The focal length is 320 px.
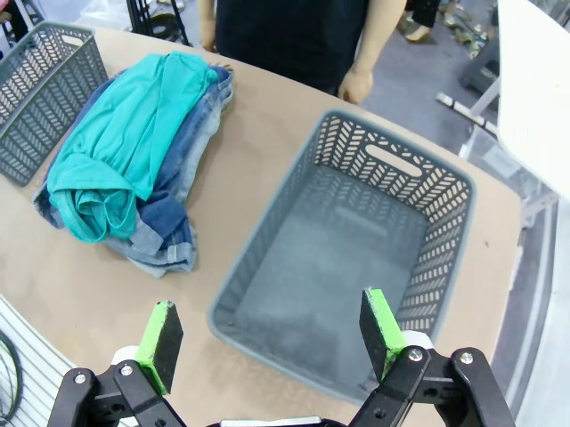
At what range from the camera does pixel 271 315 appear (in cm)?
41.3

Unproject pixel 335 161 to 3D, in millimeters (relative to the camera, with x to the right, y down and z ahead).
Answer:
(75, -92, 476)

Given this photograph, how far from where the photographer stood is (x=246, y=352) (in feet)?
0.94

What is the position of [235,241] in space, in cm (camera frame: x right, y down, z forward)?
(-6.9, 2.7, 45.0)

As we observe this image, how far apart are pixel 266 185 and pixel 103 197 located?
24.1 centimetres

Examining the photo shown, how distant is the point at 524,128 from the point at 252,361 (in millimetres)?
769

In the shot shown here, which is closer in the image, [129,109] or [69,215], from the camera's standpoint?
[69,215]

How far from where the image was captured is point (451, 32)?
2.10 m

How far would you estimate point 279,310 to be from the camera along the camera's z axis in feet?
1.37

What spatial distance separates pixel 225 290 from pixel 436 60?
2314 mm

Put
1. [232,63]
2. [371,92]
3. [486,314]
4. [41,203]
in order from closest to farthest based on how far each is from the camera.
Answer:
[41,203]
[486,314]
[232,63]
[371,92]

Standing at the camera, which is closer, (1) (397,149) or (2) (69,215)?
(2) (69,215)

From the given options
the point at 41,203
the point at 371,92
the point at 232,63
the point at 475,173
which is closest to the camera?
the point at 41,203

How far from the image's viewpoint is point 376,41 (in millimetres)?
592

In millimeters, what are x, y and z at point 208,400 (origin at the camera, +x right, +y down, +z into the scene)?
(-100, 234, 372)

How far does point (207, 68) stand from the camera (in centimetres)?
40.4

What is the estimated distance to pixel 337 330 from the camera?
0.41m

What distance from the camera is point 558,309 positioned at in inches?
47.38

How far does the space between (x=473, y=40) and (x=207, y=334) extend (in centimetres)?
286.9

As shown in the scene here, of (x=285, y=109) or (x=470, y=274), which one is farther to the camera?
(x=285, y=109)

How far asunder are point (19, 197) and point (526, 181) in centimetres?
224.7

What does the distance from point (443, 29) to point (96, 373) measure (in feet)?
9.71

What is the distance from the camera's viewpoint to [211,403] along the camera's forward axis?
371 millimetres
